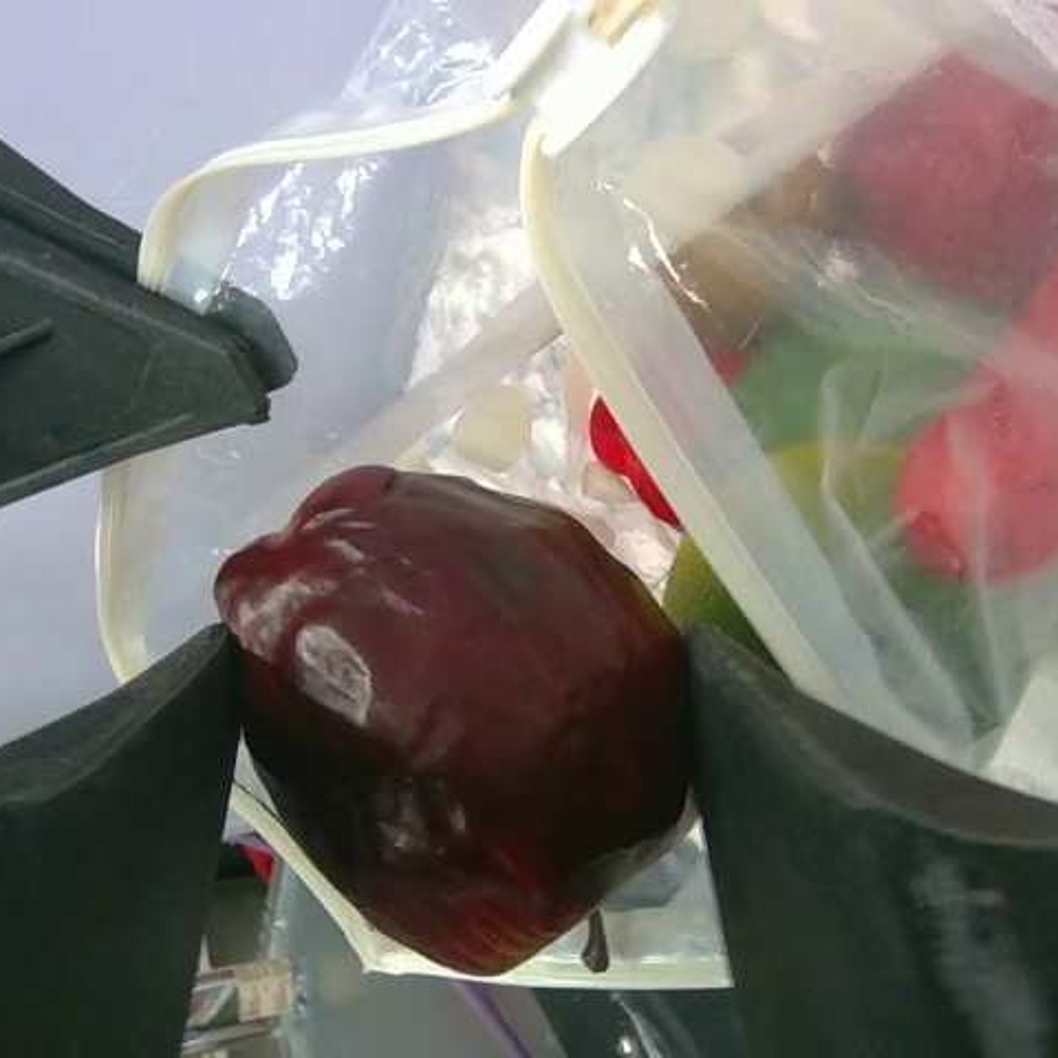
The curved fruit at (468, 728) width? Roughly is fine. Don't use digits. Sixty-six millimetres.
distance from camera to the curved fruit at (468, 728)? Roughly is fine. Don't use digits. One hundred sixteen millimetres.
